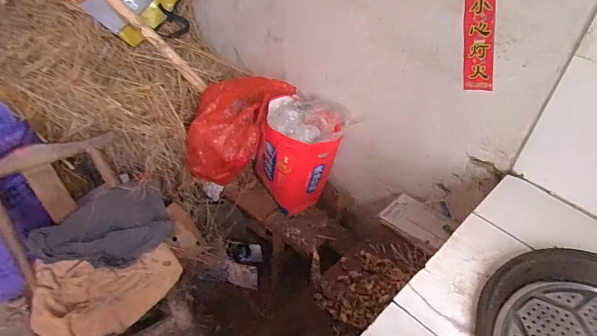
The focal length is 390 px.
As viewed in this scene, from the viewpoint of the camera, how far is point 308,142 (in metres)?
1.335

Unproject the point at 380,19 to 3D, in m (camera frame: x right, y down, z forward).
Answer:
(0.259, -0.462, 1.210)

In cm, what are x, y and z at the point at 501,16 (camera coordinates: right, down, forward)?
(49.6, -36.7, 92.4)

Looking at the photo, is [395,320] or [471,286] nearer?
[395,320]

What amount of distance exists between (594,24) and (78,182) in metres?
1.871

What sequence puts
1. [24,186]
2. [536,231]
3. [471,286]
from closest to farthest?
[471,286]
[536,231]
[24,186]

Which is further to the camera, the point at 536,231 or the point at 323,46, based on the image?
the point at 323,46

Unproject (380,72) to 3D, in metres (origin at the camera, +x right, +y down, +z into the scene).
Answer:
(0.274, -0.316, 1.288)

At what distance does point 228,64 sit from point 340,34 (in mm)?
660

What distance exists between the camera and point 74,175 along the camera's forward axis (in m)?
1.692

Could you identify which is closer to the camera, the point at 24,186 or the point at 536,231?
the point at 536,231

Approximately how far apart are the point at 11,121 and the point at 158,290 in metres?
0.704

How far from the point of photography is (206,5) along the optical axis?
1799 millimetres

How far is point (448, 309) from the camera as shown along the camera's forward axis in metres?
0.707

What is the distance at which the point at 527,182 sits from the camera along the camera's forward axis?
1.026m

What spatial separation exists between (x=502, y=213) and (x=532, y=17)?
0.467m

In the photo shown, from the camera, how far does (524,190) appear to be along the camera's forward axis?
97.7 cm

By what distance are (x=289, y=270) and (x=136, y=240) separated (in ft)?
1.977

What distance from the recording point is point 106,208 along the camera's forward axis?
1373mm

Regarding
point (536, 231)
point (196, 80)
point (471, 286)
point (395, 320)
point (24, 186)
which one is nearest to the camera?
point (395, 320)

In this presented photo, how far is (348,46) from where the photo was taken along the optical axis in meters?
1.357

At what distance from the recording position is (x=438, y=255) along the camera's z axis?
0.801m

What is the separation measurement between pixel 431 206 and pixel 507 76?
527mm
